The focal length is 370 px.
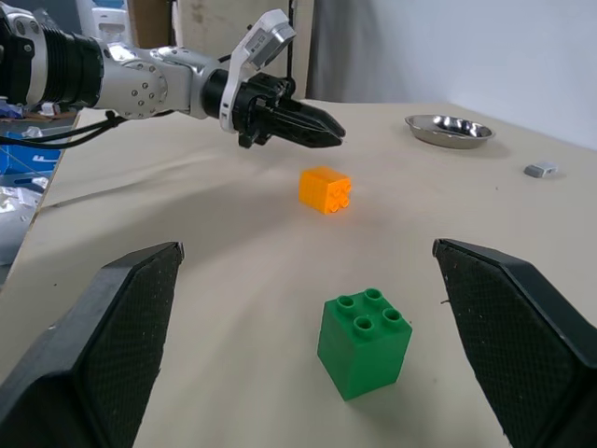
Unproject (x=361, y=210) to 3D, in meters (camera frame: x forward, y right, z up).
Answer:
(0.368, 0.069, 0.012)

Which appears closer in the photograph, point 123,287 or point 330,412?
point 123,287

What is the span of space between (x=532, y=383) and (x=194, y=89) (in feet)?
1.246

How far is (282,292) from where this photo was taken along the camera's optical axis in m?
0.250

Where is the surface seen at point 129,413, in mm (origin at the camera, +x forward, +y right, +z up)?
(68, -31, -36)

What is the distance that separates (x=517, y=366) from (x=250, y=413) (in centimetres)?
13.6

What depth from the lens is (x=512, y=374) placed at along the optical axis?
6.9 cm

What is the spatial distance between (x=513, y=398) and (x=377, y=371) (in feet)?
0.392

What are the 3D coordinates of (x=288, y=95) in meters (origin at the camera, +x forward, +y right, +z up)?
(0.384, -0.003, 0.133)

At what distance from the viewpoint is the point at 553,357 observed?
0.197 feet

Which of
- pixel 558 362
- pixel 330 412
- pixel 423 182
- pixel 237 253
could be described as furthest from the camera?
pixel 423 182

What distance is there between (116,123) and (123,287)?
364 mm

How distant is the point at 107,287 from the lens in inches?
2.78

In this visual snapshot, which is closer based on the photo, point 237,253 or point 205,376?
point 205,376

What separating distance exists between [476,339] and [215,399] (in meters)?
0.136

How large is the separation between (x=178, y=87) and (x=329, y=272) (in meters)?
0.241

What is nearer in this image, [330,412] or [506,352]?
[506,352]

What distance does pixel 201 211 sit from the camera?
0.341m

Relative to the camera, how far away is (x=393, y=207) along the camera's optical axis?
378 millimetres

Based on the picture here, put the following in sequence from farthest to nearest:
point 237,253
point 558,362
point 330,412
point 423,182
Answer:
1. point 423,182
2. point 237,253
3. point 330,412
4. point 558,362

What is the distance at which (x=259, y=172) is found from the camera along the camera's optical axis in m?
0.429

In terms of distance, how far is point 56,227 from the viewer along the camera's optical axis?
300 millimetres

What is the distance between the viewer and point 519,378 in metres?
0.068
